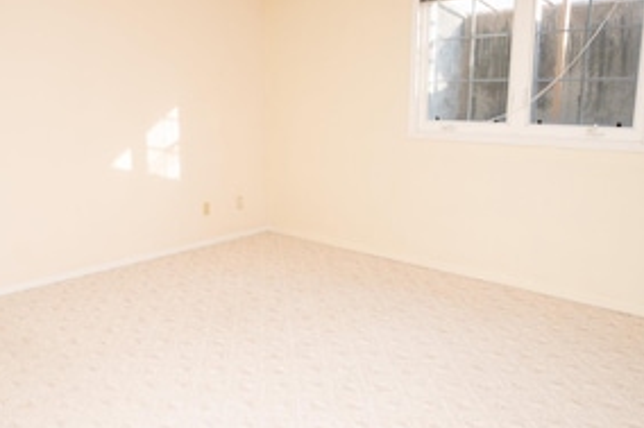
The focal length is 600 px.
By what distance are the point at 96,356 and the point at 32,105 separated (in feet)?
6.34

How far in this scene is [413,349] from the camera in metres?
3.37

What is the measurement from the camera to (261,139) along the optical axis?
18.8ft

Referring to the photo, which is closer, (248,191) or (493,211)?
(493,211)

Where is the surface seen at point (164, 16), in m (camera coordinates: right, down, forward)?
(-1.30, -1.61, 4.67)

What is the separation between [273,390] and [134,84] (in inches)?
110

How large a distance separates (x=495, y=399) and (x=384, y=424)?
576 mm

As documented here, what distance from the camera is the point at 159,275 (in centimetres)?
450

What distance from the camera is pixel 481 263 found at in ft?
15.0

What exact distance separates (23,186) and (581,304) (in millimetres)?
3848

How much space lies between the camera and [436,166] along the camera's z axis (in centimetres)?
469

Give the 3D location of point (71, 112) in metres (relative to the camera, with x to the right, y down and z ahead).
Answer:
(-1.87, -0.76, 4.18)

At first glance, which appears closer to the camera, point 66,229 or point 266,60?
point 66,229

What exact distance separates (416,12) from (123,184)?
2.63 meters

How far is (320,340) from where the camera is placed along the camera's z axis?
345cm

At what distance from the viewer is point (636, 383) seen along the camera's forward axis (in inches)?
122

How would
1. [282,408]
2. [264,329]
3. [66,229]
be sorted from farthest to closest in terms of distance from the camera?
[66,229]
[264,329]
[282,408]

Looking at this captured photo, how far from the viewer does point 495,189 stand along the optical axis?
445cm

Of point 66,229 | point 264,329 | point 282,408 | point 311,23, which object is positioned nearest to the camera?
point 282,408

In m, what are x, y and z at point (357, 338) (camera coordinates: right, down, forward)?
(0.17, 0.71, 3.50)

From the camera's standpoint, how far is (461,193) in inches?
181

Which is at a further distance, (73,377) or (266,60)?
(266,60)

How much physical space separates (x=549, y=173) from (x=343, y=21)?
2.05 metres
